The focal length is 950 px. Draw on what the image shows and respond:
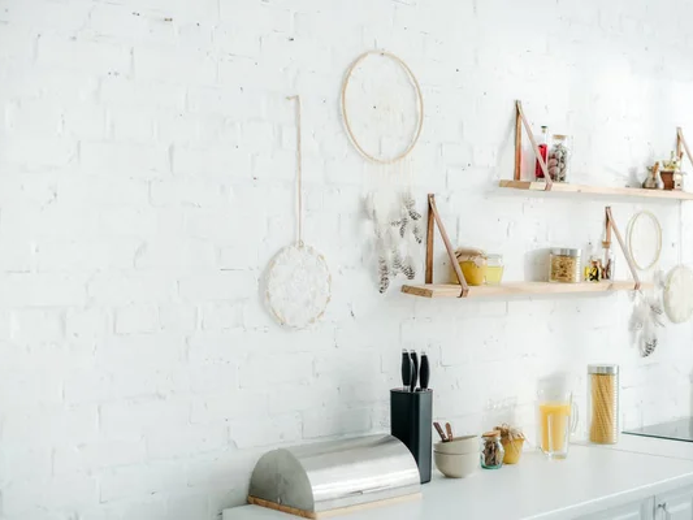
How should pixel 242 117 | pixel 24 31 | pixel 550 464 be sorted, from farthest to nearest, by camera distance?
pixel 550 464 > pixel 242 117 > pixel 24 31

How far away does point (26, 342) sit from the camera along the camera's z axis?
201 centimetres

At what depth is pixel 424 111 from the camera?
9.21 ft

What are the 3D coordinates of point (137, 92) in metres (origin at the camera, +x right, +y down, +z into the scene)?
(-0.48, -0.39, 2.19)

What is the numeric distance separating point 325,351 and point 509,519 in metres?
0.66

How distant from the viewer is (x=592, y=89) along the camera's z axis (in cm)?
336

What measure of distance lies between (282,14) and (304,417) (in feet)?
3.48

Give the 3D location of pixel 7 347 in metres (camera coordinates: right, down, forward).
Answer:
(-0.71, 0.18, 1.98)

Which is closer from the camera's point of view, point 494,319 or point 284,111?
point 284,111

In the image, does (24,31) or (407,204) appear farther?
(407,204)

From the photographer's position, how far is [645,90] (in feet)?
11.8

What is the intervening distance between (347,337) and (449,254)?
0.40 meters

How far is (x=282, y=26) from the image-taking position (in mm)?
2471

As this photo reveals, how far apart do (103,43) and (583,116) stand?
183 centimetres

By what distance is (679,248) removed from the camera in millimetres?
3750

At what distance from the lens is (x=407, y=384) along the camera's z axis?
2572 millimetres

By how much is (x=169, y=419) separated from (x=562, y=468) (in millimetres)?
1213

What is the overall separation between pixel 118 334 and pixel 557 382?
1.66 m

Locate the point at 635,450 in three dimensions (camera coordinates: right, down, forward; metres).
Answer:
(0.94, 0.62, 3.08)

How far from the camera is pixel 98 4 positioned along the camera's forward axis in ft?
6.97

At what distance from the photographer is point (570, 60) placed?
10.8 ft

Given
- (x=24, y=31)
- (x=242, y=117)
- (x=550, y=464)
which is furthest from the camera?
(x=550, y=464)

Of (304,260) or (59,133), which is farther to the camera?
(304,260)
